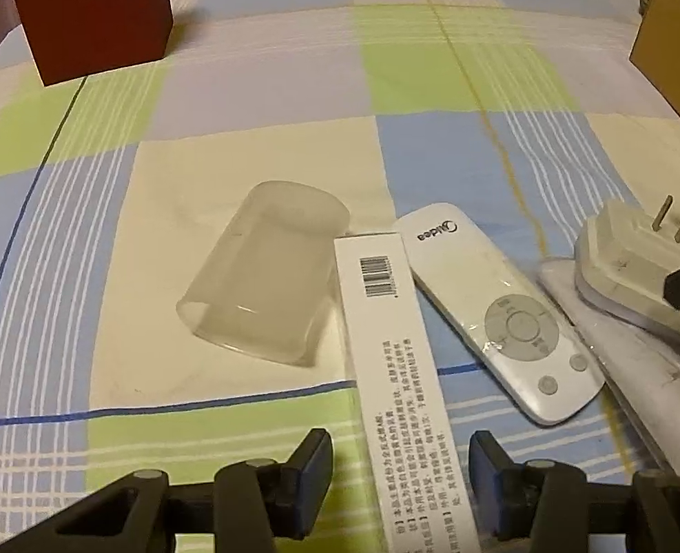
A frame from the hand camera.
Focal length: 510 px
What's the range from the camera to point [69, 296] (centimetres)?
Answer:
approx. 22.7 centimetres
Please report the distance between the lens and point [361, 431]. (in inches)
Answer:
approx. 7.3 inches
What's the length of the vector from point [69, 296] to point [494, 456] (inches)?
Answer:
approx. 8.1 inches
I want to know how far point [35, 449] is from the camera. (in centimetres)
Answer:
approx. 18.1 centimetres
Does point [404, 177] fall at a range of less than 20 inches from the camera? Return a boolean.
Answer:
true
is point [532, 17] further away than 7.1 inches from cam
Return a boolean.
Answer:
true
